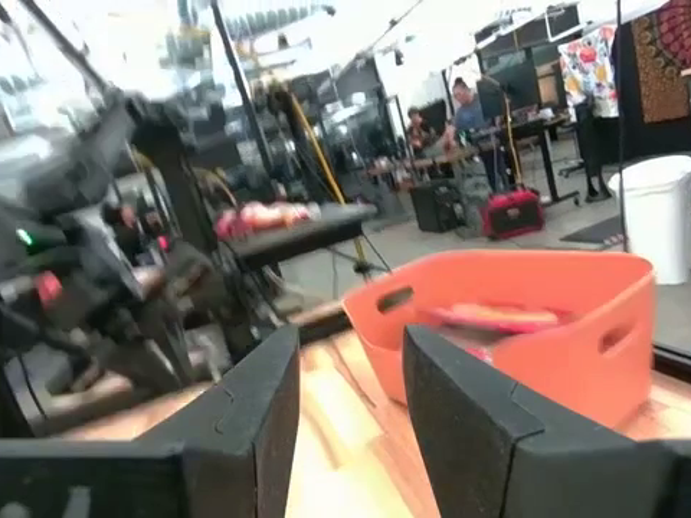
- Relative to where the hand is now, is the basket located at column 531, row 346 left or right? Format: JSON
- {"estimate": "right"}
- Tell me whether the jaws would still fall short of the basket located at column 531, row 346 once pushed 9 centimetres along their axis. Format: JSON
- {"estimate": true}
